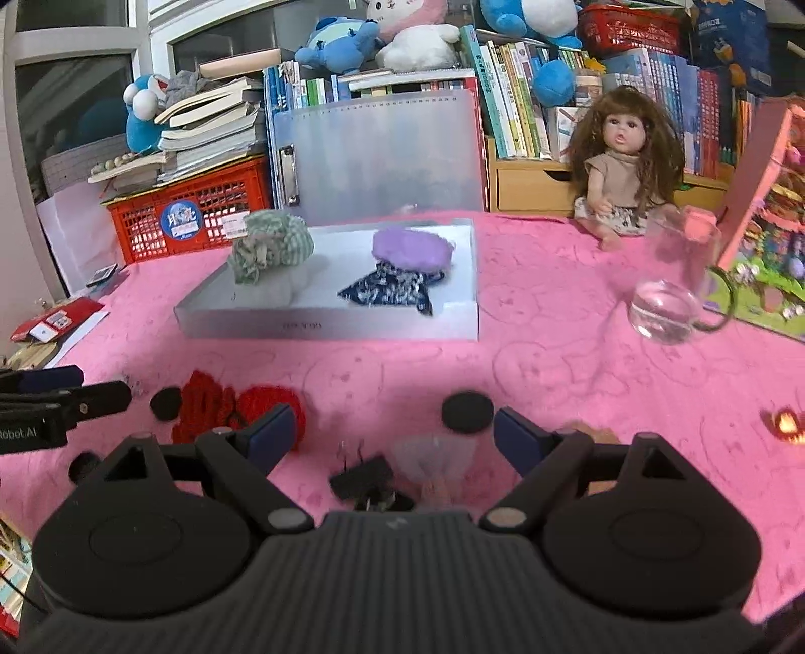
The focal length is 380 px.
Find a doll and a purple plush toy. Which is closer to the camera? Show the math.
Doll: at (624, 151), depth ≈ 42.9 cm
Purple plush toy: at (406, 248), depth ≈ 33.2 cm
Depths: 33.2 < 42.9
Closer to the camera: purple plush toy
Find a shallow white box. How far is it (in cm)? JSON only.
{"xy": [214, 312], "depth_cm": 32.3}
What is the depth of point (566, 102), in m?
0.500
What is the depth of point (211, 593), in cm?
3.6
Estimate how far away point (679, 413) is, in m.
0.201
